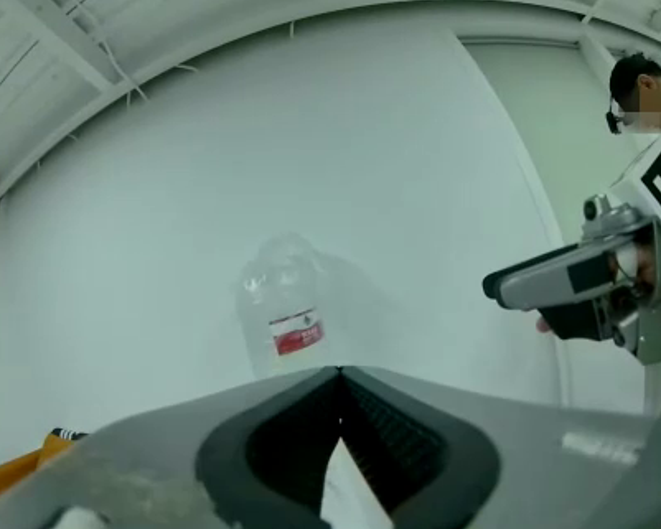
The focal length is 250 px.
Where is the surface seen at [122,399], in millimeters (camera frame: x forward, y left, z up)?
(1014, 1080, -741)

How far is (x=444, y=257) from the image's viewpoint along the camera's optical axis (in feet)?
3.105

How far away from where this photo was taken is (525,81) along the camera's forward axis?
1.017 m

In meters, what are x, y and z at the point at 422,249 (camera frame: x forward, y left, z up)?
(0.956, -0.368, 0.055)

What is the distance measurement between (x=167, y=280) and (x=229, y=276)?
333mm

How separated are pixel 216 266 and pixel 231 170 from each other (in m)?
0.439

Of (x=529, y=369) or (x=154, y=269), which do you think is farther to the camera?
(x=154, y=269)

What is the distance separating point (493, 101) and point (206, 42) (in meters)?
1.522

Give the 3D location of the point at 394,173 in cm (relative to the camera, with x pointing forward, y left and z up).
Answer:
(97.9, -27.1, 37.7)

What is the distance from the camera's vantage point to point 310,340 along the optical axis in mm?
701

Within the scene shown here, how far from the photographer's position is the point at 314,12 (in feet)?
3.002

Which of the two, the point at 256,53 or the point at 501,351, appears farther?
the point at 256,53

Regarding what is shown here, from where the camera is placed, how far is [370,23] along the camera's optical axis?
103.1cm

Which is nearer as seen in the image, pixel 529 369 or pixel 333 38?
pixel 529 369

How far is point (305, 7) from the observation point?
2.888ft

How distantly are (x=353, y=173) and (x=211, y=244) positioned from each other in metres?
0.687

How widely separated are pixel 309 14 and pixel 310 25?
15.7 cm

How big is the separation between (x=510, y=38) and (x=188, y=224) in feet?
7.407

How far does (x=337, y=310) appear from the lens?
96.9 cm

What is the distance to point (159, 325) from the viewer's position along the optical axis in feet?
3.373

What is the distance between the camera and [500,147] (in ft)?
3.090
